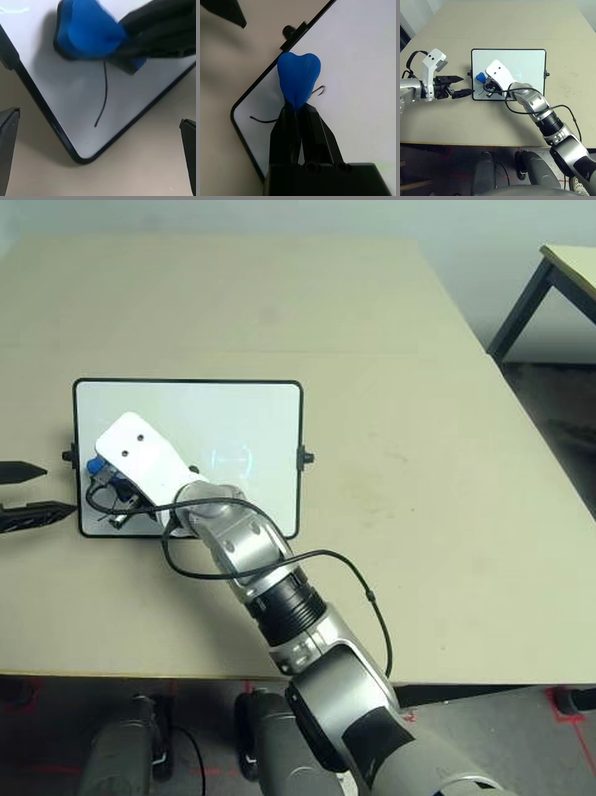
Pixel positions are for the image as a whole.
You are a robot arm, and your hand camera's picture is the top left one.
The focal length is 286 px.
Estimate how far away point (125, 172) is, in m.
0.206
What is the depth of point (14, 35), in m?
0.152
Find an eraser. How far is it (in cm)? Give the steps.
Pixel: (87, 29)
Endpoints: (73, 59), (115, 20)
Apparent span = sqrt((115 - 73)**2 + (59 - 20)**2) = 57 px
Physical span ~ 3.6 cm
Depth = focal length * physical span / apparent span = 286 * 3.6 / 57 = 18.1 cm
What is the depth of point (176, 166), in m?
0.212
